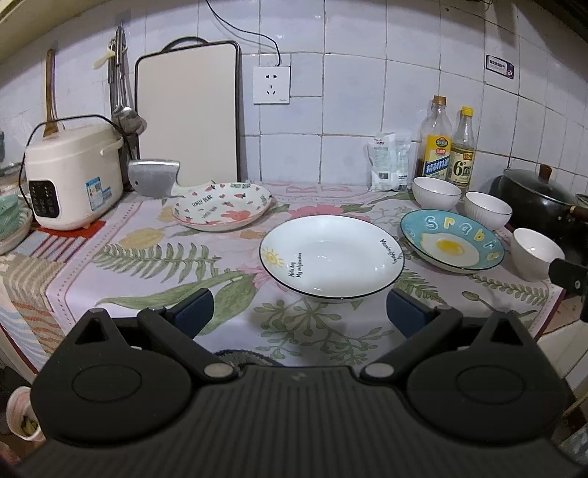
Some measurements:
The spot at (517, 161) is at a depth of 65.2 cm.
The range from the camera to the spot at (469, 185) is 69.9 cm.
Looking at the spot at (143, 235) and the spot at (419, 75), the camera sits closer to the spot at (143, 235).
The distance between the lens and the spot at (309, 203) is 58.9 cm.
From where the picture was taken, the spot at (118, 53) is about 47.9 cm away.
